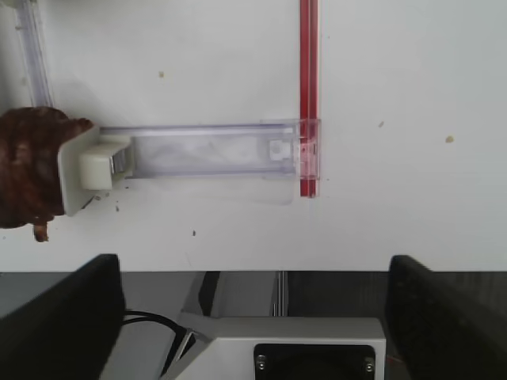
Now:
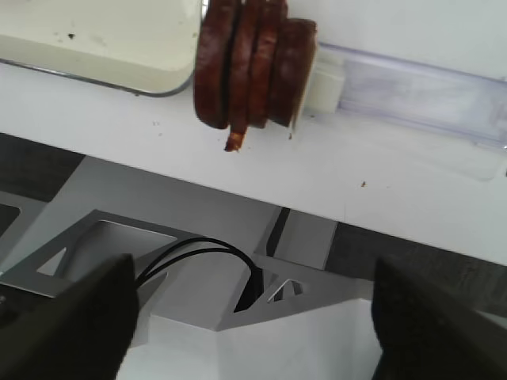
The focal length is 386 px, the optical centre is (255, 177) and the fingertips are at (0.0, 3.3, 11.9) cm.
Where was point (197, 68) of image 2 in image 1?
out of view
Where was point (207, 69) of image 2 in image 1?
out of view
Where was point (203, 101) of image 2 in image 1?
out of view
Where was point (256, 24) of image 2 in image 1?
[8, 138]
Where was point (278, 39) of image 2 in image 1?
[30, 144]
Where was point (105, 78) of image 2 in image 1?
out of view
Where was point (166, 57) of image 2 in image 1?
out of view
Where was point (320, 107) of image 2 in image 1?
[97, 186]
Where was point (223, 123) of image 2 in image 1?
[17, 222]
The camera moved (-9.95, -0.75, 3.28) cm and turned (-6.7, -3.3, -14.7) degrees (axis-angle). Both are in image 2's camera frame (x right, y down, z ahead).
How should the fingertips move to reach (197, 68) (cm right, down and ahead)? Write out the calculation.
Match in image 1: out of view, so can't triangulate
Estimated depth ≈ 15.5 cm
Right of the camera = (x − centre x) × depth / focal length = (197 − 255) × 15.5 / 386 = -2.3 cm
Down from the camera = (y − centre y) × depth / focal length = (68 − 177) × 15.5 / 386 = -4.4 cm
Offset = (right, down, depth) − fingertips = (-2.3, -4.4, 15.5) − (0.0, 3.3, 11.9) = (-2.3, -7.7, 3.6) cm
Between the fingers? no
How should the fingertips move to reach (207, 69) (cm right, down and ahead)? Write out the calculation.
Match in image 1: out of view, so can't triangulate
Estimated depth ≈ 15.5 cm
Right of the camera = (x − centre x) × depth / focal length = (207 − 255) × 15.5 / 386 = -1.9 cm
Down from the camera = (y − centre y) × depth / focal length = (69 − 177) × 15.5 / 386 = -4.3 cm
Offset = (right, down, depth) − fingertips = (-1.9, -4.3, 15.5) − (0.0, 3.3, 11.9) = (-1.9, -7.6, 3.6) cm
Between the fingers? no
